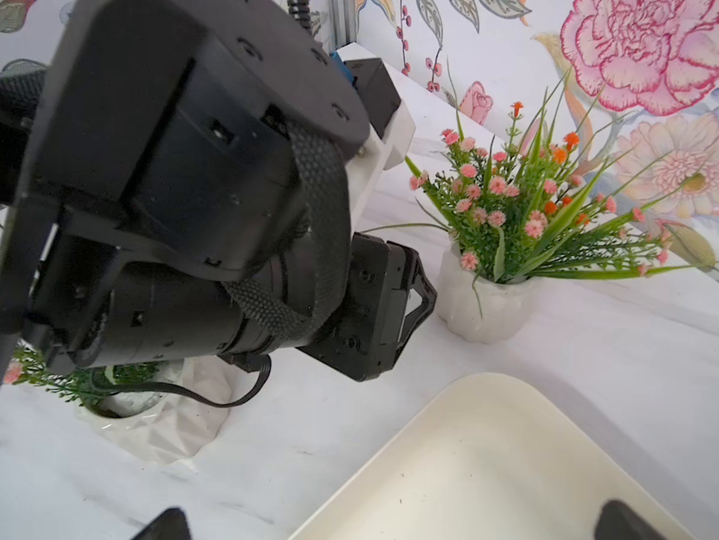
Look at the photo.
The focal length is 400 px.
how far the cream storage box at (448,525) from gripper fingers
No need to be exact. 24 cm.
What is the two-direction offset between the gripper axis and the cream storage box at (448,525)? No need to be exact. Right by 4 cm / down by 19 cm.
